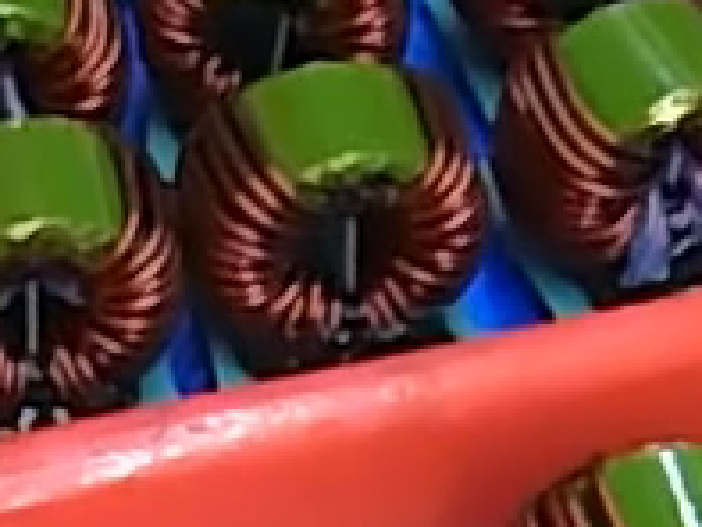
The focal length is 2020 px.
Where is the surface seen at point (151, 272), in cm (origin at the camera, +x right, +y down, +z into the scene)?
(-3.1, 0.1, 30.9)

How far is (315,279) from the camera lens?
32.8 centimetres

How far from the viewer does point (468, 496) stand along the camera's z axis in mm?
311

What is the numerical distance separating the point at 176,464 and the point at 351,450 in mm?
27

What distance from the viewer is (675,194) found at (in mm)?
348

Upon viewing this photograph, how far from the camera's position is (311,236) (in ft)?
1.046

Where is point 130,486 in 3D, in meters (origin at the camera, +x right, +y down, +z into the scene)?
(-0.031, 0.032, 0.288)

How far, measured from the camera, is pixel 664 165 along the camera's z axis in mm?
344

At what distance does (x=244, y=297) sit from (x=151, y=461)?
43mm

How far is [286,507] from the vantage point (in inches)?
11.86

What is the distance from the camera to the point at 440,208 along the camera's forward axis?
32.1 cm

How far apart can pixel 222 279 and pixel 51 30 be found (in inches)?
2.09

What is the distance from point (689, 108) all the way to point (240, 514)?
98 mm

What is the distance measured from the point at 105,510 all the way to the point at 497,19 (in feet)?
0.441

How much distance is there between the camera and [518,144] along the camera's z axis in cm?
35.4

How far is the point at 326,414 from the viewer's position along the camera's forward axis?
297mm

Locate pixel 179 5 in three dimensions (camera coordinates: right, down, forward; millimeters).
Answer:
(-30, -45, 350)
